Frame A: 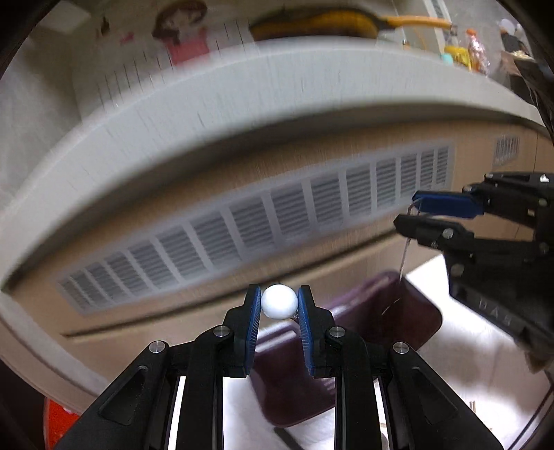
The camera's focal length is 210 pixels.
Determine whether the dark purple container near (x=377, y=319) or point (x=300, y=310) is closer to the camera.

point (x=300, y=310)

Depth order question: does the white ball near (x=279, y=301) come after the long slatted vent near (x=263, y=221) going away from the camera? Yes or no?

no

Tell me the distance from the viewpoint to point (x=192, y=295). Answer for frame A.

22.2 cm

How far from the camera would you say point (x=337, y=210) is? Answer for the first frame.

21.1 cm

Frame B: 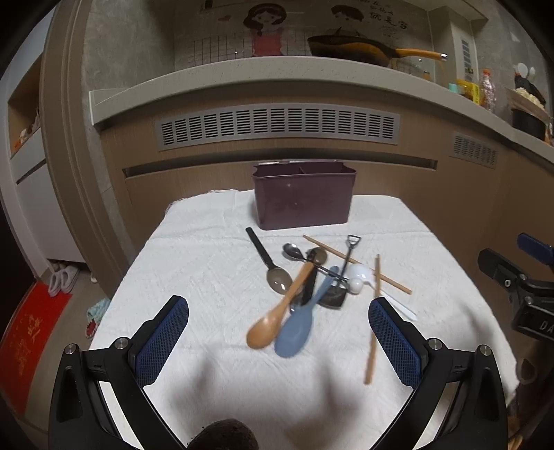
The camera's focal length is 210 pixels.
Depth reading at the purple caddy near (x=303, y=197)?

36.7 cm

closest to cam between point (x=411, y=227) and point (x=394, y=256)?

point (x=394, y=256)

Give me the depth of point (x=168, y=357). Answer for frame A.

6.2 cm

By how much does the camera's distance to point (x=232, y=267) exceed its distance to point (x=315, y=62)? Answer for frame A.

10.3 cm

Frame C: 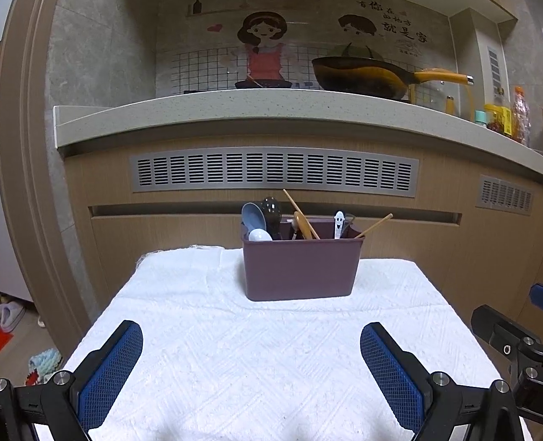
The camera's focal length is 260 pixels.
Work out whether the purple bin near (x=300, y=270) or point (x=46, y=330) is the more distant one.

point (x=46, y=330)

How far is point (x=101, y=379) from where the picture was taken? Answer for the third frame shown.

6.1 cm

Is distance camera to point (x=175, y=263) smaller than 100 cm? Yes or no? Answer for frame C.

yes

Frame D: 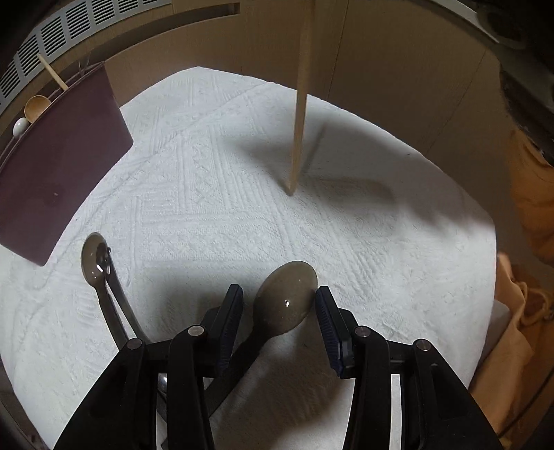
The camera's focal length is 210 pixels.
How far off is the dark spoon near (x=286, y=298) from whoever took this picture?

10.5 cm

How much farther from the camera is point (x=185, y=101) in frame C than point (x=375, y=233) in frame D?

27.7 cm

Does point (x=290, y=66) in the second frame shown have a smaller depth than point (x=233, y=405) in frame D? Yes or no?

no

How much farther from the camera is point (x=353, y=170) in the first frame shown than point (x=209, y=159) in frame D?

3.3 cm

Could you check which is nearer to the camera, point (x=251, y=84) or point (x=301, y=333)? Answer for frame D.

point (x=301, y=333)

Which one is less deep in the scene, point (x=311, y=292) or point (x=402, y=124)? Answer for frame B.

point (x=311, y=292)

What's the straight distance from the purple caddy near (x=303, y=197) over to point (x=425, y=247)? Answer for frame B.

25.4 cm

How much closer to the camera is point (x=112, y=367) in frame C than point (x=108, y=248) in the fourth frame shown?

5.3 cm

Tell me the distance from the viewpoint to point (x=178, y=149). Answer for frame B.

44.5 cm

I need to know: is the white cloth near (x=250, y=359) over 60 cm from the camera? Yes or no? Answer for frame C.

no

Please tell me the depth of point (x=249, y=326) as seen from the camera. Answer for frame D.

11.0 cm

